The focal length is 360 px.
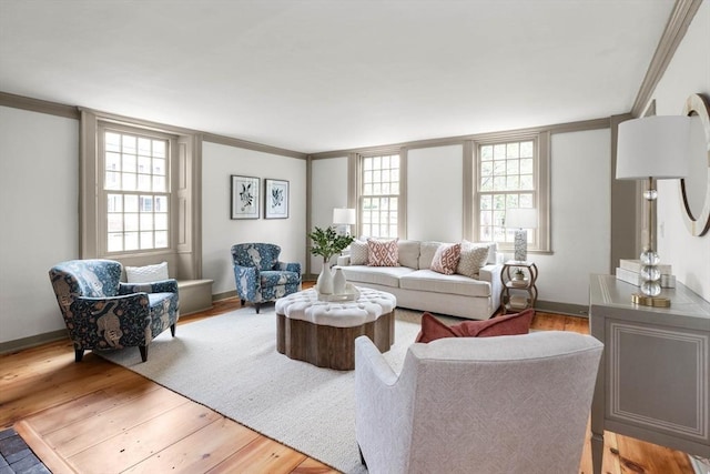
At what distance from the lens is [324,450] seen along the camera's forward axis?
2.02 meters

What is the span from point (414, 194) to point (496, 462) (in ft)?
16.4

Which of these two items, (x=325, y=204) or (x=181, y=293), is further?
(x=325, y=204)

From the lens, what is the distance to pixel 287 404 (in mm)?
2490

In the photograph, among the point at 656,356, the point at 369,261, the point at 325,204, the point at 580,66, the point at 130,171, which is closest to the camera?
the point at 656,356

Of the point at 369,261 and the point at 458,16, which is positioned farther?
the point at 369,261

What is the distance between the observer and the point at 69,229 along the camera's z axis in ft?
13.0

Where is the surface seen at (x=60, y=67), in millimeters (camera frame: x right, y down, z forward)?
(-2354, -1357, 2912)

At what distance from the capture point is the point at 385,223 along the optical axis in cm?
643

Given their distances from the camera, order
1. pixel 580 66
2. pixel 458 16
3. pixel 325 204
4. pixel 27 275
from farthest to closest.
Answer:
pixel 325 204 > pixel 27 275 > pixel 580 66 > pixel 458 16

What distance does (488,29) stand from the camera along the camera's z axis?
2.33 m

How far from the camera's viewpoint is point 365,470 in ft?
6.12

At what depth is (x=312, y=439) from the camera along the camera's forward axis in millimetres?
2115

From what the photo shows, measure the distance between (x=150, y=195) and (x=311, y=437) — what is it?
415 centimetres

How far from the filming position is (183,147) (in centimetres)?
519

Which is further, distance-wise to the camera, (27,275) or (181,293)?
(181,293)

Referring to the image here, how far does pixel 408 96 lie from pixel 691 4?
2107 millimetres

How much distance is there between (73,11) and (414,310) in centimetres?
439

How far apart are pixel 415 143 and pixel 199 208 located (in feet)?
11.2

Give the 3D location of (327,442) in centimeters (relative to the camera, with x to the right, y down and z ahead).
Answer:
(-16, 118, 209)

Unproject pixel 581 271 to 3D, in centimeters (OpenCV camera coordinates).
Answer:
(291, 44, 467)

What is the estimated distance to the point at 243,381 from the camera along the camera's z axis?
2828 mm

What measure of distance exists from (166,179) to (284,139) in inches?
70.6
